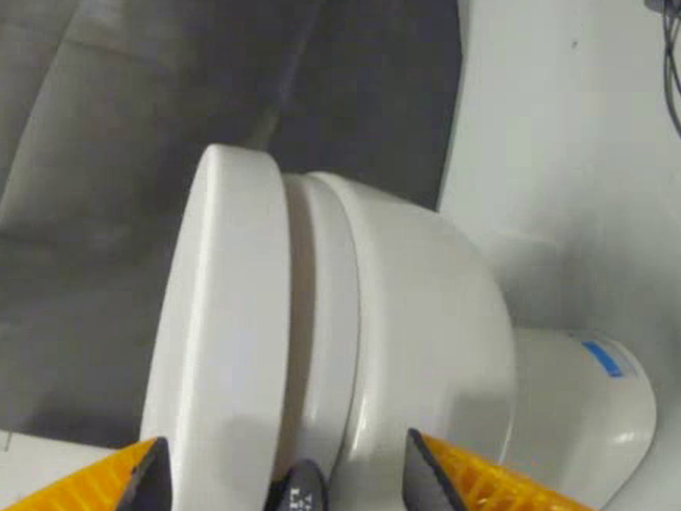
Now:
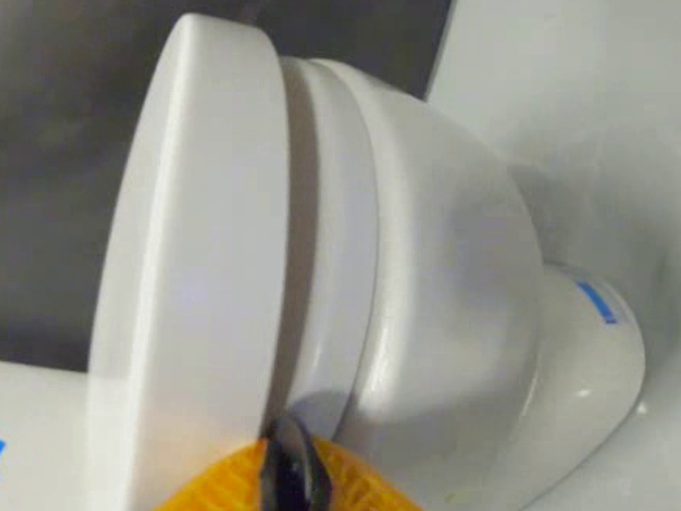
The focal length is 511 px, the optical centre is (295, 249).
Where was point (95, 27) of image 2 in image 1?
[132, 136]
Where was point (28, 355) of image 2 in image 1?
[80, 437]
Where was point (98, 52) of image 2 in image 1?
[137, 159]
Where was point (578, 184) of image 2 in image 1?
[585, 251]
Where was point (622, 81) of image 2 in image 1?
[615, 147]
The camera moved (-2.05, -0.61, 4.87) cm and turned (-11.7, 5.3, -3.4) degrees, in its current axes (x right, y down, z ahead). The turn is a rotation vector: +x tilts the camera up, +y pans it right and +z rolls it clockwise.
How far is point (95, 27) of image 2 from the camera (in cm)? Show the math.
Same point in image 1: (132, 136)
Lens distortion: too large to triangulate
Estimated depth ≈ 55.7 cm
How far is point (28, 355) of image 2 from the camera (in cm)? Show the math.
Same point in image 1: (80, 437)
Lens distortion: too large to triangulate
Estimated depth ≈ 71.0 cm
